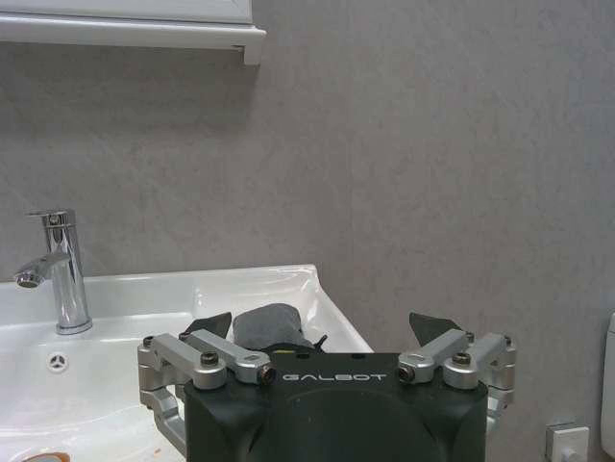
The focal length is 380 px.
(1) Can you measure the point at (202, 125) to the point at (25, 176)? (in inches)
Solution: around 12.0 in
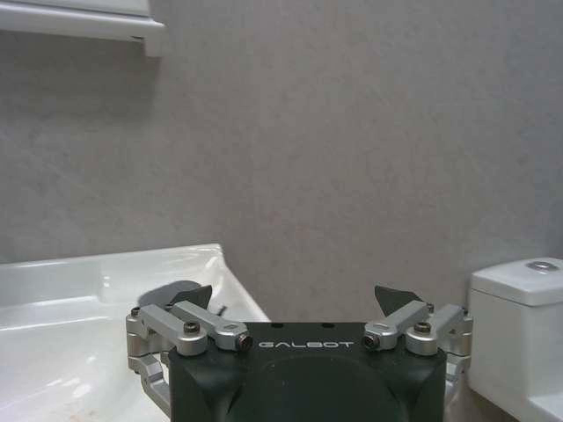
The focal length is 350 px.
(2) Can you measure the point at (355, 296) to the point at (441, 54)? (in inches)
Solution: around 25.4 in
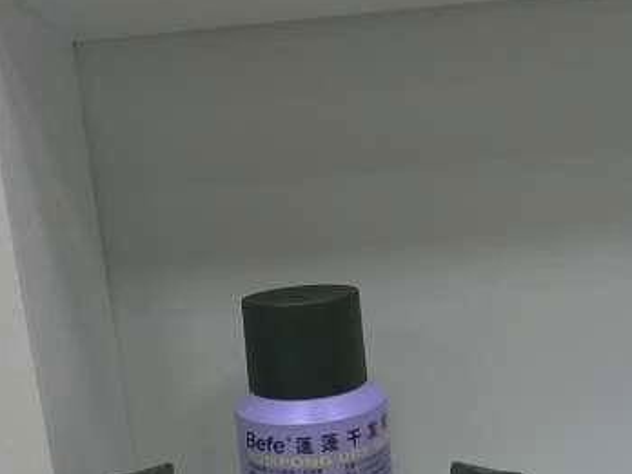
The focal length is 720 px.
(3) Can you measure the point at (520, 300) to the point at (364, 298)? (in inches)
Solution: around 2.3 in
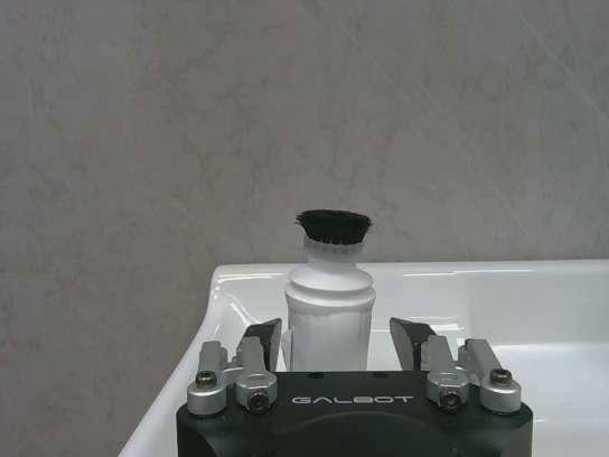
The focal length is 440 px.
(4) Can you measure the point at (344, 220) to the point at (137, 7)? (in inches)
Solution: around 11.3 in
